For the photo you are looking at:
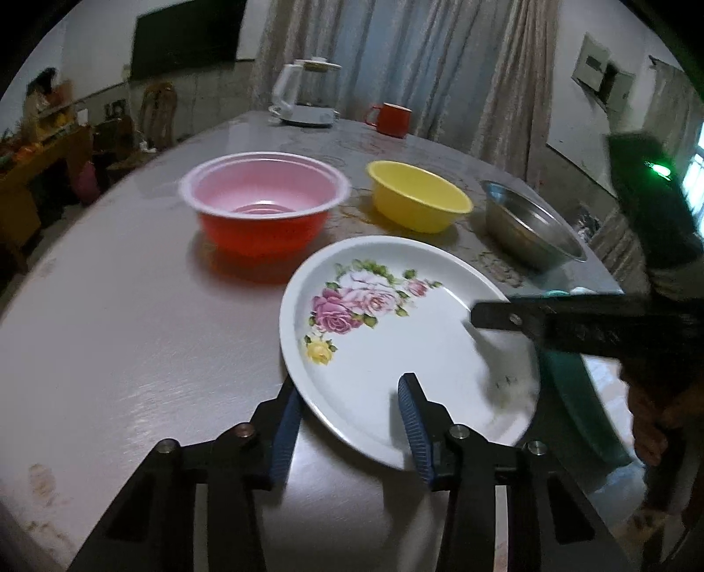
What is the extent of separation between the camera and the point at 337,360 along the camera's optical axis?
14.0cm

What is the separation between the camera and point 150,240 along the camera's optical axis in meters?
0.18

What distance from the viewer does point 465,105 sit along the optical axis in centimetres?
134.0

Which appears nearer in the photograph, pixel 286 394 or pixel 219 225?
pixel 286 394

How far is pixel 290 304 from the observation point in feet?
0.43

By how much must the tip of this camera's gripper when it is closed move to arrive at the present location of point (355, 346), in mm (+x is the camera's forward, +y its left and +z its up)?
(18, -3, 13)

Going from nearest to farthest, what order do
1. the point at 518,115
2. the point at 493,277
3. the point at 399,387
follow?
the point at 399,387 < the point at 493,277 < the point at 518,115

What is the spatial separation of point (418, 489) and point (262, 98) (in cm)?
201.5

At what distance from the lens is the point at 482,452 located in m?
0.07

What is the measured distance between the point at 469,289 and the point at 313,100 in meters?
0.58

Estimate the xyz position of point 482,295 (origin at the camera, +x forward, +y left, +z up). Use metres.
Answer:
(0.185, -0.099, 0.008)

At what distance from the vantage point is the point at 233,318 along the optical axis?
14.8cm

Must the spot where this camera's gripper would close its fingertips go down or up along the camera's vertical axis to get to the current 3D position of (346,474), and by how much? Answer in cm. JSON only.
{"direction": "down", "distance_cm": 4.0}

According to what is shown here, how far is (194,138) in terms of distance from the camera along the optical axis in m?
0.38

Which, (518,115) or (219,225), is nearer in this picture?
(219,225)

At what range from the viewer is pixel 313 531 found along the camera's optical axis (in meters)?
0.08

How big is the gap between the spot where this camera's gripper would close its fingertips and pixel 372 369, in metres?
0.02

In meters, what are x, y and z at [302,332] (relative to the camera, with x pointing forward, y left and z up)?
(0.137, 0.024, -0.013)

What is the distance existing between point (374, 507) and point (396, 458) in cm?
2.9

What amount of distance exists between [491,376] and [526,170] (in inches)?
76.01

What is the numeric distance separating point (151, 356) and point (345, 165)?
350 mm

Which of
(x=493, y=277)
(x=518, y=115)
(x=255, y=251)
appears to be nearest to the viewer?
(x=255, y=251)

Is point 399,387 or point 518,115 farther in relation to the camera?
point 518,115

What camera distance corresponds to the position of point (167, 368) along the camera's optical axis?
0.386 ft

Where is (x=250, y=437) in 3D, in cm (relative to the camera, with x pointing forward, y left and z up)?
(7.2, 3.1, -4.0)

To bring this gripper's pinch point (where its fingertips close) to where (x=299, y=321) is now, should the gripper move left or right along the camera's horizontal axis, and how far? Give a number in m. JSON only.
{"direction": "left", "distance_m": 0.025}

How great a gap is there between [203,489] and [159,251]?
0.569 ft
